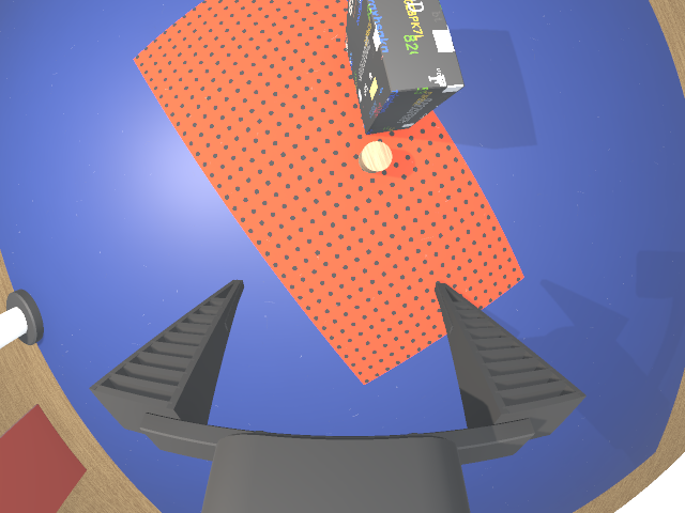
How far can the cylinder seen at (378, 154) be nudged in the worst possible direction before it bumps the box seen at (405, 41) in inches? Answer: Approximately 0.5 inches.
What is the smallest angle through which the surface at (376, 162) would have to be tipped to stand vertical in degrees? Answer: Approximately 90 deg.
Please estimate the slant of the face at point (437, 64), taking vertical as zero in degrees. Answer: Approximately 90 deg.
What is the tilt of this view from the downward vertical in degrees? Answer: Approximately 12 deg.
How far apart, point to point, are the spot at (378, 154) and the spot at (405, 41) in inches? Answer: Approximately 4.7 inches.
